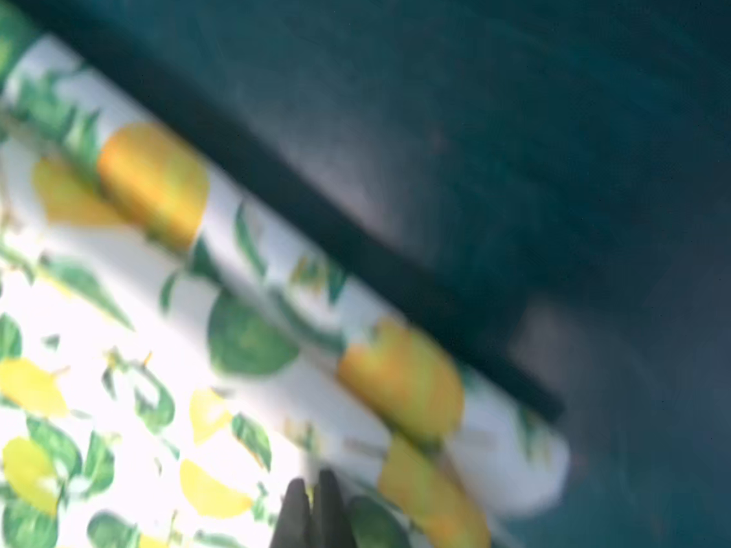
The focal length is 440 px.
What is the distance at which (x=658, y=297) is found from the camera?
0.238 feet

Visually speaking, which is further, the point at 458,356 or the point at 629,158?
the point at 458,356

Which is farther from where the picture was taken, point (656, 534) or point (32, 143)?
point (656, 534)

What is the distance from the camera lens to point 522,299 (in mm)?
78

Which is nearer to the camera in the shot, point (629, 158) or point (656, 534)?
point (629, 158)

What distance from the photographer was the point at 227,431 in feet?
0.325

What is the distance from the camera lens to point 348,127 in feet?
0.228

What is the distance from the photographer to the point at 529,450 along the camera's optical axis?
0.275 ft

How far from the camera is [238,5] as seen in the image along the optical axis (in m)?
0.064

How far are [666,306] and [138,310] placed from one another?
3.38 inches

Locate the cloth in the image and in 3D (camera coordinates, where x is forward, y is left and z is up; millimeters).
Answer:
[15,330], at (102, 92, -14)

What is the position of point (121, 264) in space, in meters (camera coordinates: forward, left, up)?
(0.073, 0.045, 0.002)

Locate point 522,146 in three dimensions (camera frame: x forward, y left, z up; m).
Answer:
(0.066, -0.022, 0.017)

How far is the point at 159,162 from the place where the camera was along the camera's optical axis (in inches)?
2.82

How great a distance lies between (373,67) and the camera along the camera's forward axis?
65 mm

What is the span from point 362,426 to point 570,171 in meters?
0.051
